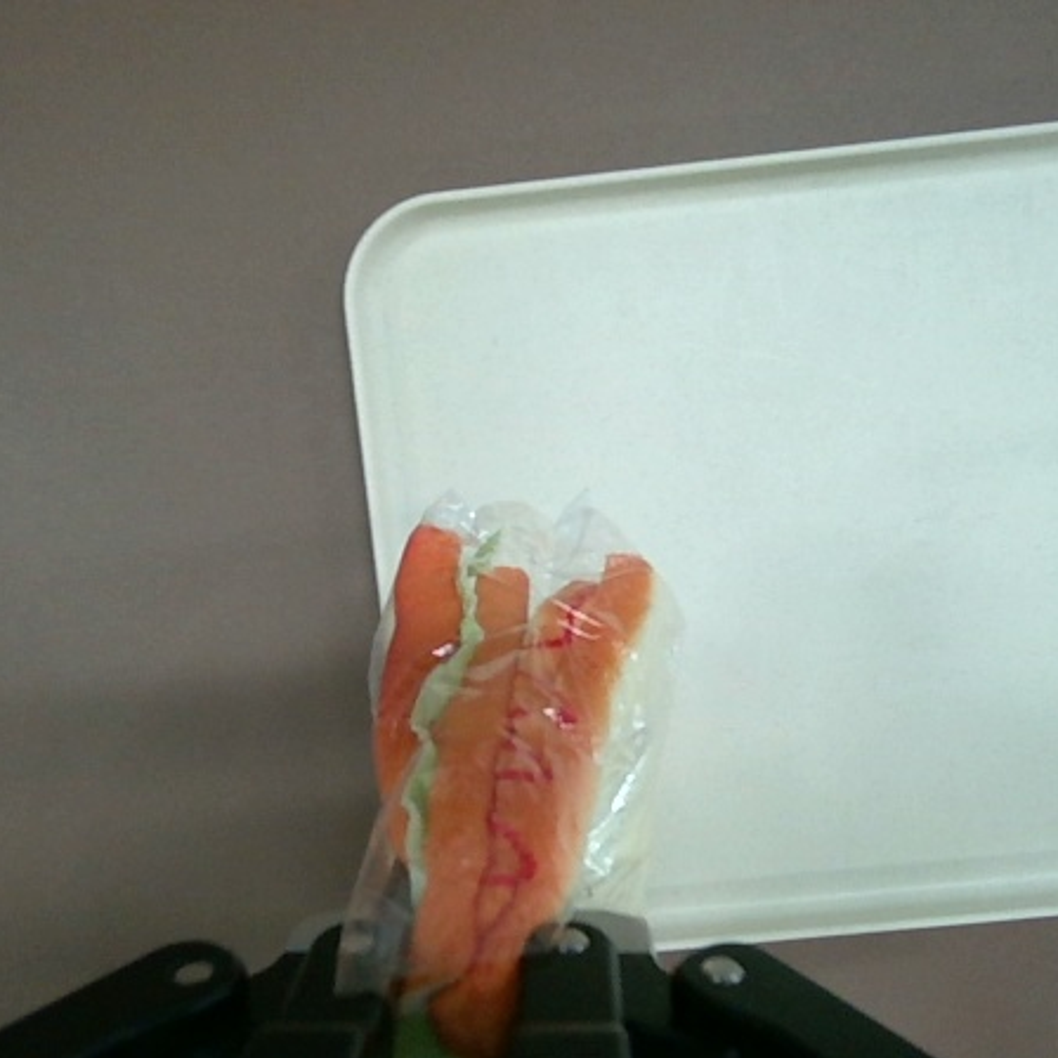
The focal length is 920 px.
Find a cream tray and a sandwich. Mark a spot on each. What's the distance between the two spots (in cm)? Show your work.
Cream tray: at (931, 473), depth ≈ 31.4 cm
Sandwich: at (506, 756), depth ≈ 13.7 cm
Difference across the image ≈ 15.0 cm
Depth difference = 31.4 − 13.7 = 17.7 cm
Straight-line distance = √(difference across the image² + depth difference²) = √(15.0² + 17.7²) = 23.2 cm
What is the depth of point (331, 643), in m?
0.329
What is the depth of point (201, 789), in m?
0.336
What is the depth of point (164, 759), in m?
0.335
